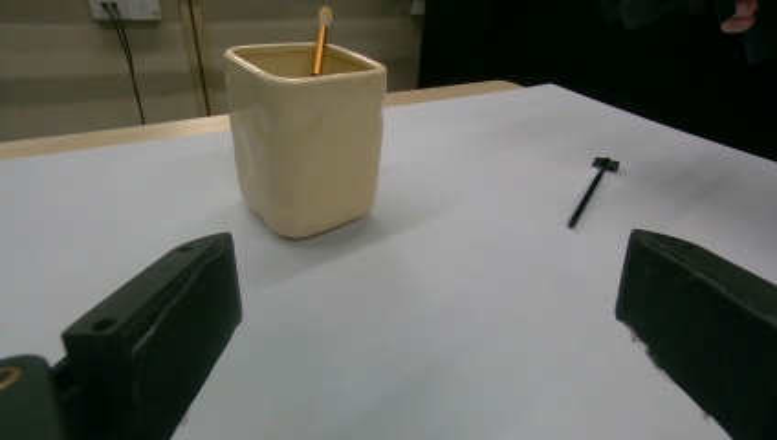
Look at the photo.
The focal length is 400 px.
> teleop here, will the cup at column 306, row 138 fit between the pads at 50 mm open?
nope
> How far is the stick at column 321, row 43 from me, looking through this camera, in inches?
11 in
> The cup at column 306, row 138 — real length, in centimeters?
14 cm
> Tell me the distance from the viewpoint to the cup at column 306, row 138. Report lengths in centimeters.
23 cm
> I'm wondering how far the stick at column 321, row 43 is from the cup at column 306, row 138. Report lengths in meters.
0.09 m
